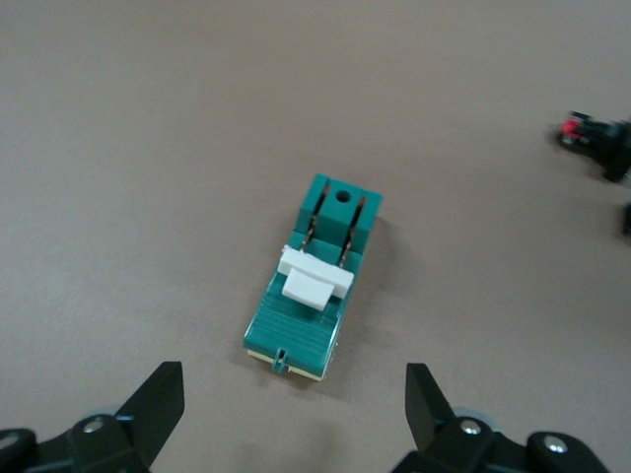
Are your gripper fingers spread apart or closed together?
Spread apart.
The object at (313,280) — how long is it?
0.109m
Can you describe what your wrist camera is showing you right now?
I see a teal plastic part with a white piece across its middle, lying on a plain greyish-beige surface. Two black gripper fingers with metal screws reach in from the bottom corners. At the right edge there are some blurry dark objects, one with a bit of red or pink on it.
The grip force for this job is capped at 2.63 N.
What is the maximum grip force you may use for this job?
The maximum grip force I may use is 2.63 N.
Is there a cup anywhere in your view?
No, there isn't.
